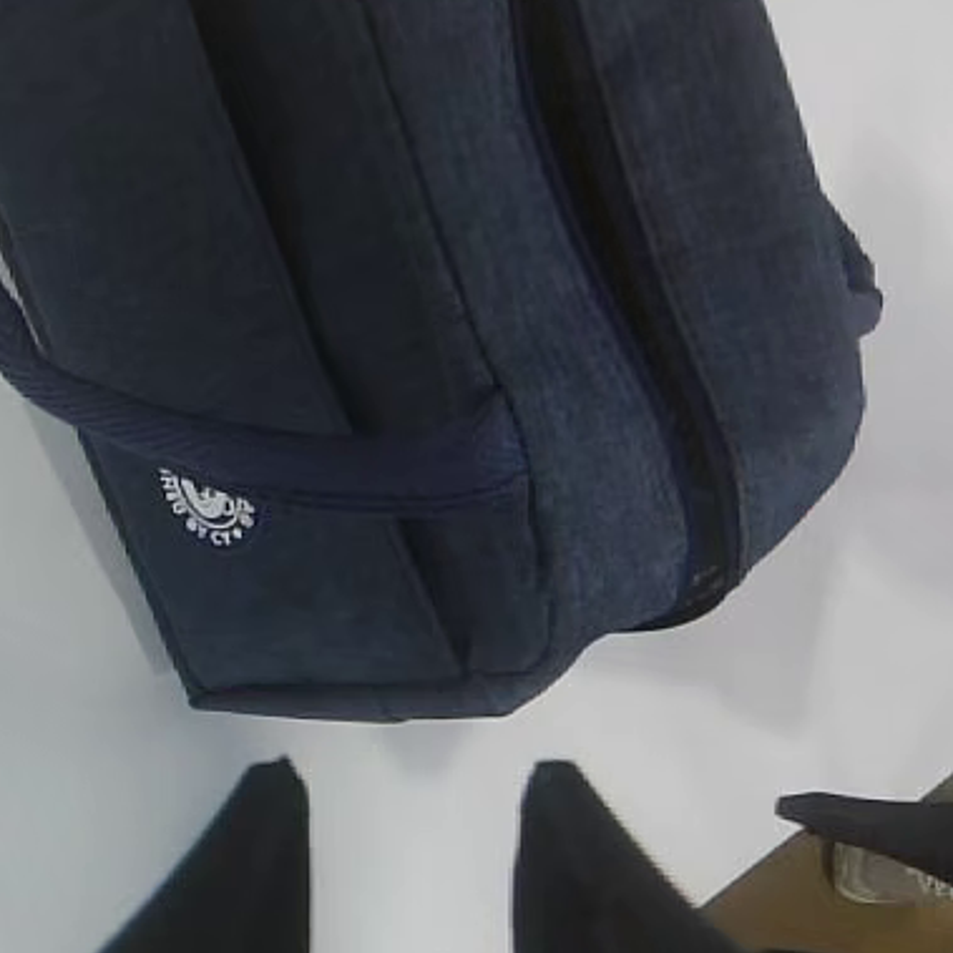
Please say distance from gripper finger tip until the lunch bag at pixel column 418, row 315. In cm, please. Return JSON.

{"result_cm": 13.6}

